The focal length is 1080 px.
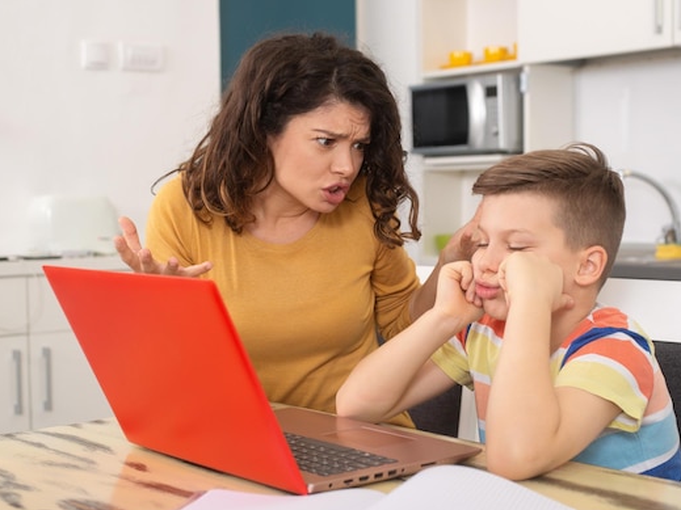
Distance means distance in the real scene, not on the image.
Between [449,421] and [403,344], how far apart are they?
0.29 metres

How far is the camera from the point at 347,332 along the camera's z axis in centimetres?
177

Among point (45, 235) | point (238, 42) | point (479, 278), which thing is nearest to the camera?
point (479, 278)

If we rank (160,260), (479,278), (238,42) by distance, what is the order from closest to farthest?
(479,278) → (160,260) → (238,42)

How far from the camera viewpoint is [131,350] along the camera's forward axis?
3.78 feet

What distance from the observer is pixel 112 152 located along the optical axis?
3754 millimetres

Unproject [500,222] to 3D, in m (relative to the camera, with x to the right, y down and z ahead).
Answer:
(0.20, -0.04, 1.37)

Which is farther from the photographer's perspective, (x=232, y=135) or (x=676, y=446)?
(x=232, y=135)

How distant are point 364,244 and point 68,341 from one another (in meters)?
1.78

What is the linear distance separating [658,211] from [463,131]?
0.73 m

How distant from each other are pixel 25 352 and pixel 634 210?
2.03m

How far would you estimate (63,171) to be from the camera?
365 centimetres

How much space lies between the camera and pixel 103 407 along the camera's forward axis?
3.44m

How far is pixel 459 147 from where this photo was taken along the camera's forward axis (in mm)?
3827

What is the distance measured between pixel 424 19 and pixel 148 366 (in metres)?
3.18

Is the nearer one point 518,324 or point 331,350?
point 518,324

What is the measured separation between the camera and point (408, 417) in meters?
1.70

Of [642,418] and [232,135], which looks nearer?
[642,418]

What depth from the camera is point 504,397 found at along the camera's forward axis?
46.1 inches

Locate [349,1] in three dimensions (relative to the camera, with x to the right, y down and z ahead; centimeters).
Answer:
(4, -104, 443)

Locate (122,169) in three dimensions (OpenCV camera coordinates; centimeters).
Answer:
(-76, -30, 378)

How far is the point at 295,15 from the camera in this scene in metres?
4.29

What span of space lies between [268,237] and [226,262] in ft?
0.31
